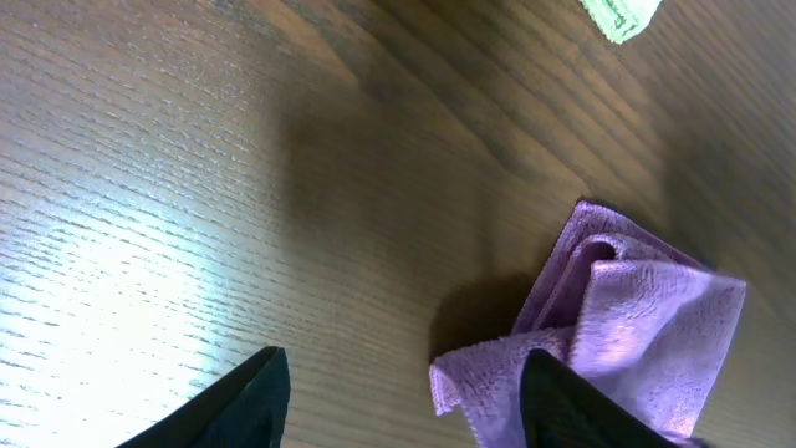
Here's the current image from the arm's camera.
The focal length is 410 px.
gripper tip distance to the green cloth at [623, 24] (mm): 187
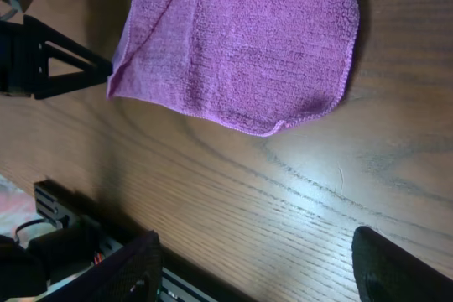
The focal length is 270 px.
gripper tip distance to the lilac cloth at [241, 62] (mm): 169
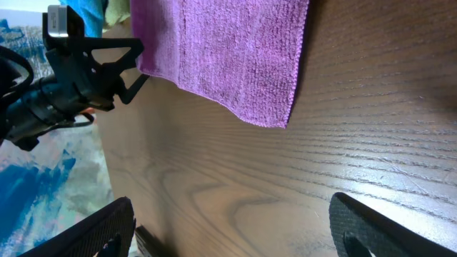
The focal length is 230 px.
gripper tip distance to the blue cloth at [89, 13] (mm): 436
